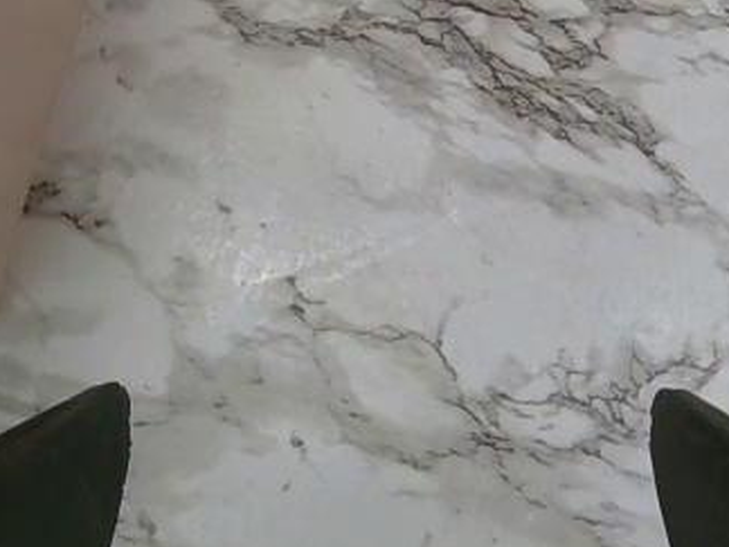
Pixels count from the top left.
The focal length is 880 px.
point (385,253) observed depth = 29.8 centimetres
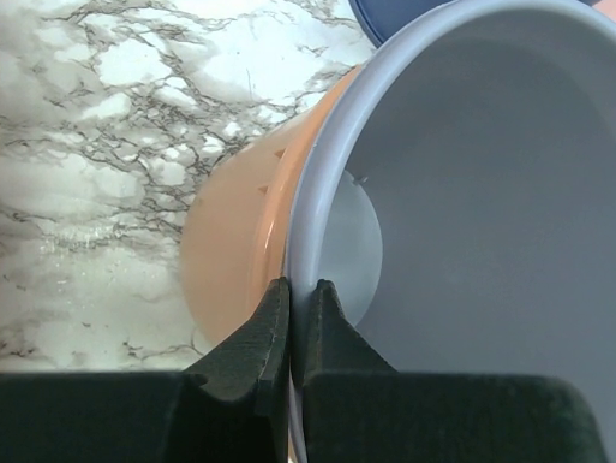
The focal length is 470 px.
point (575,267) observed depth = 27.4 centimetres
